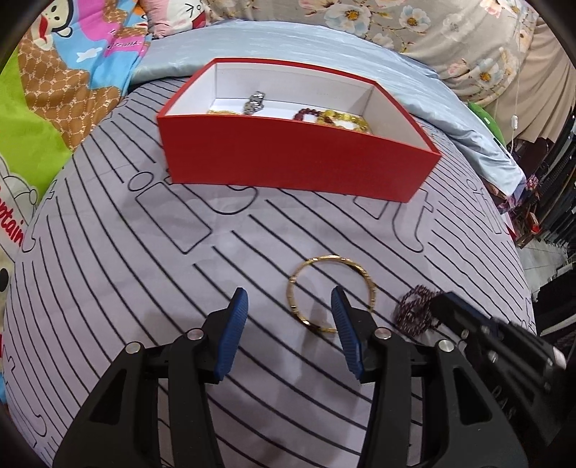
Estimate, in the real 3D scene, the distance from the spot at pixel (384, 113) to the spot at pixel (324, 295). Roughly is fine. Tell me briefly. Around 24 cm.
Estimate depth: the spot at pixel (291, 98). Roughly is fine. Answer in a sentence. The depth is 27 cm.
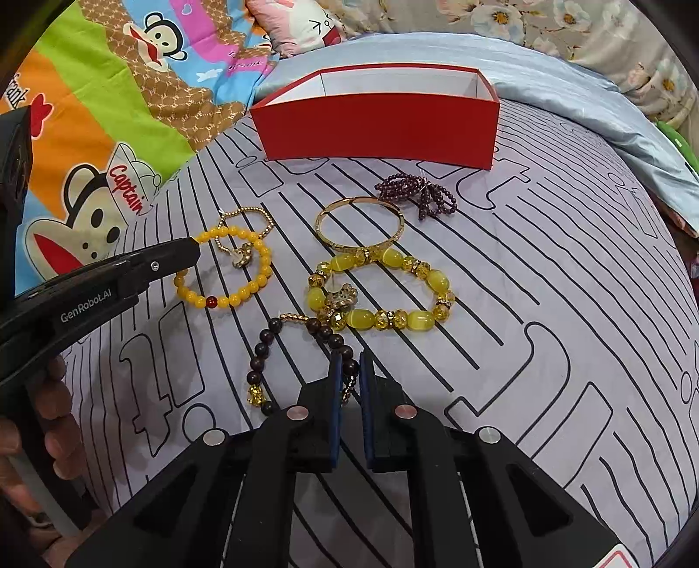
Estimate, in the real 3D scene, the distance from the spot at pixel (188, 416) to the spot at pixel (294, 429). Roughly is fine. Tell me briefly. Around 10 cm.
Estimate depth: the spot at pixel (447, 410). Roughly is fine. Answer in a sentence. The depth is 11 cm.
